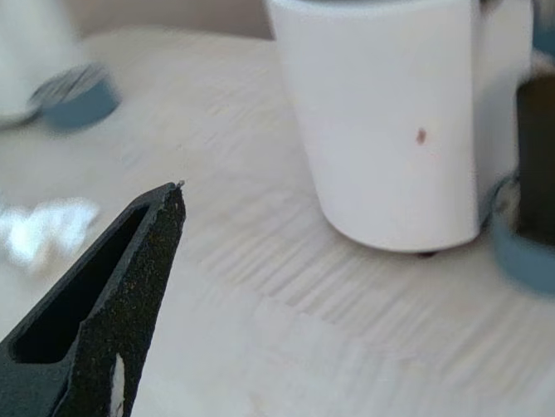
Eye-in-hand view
Would the spot at pixel (2, 231) be farther from the viewpoint than the spot at pixel (62, 404)? Return JSON.
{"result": true}

how far away is the spot at pixel (250, 105) from the camera in this shot
Answer in cm. Round it. Return JSON.
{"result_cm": 84}

the camera and the spot at pixel (201, 247) less than 30 centimetres apart? Return JSON.
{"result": false}

Which has the lower depth value, the spot at pixel (253, 384) or the spot at pixel (196, 130)? Return JSON.
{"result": "spot at pixel (253, 384)"}

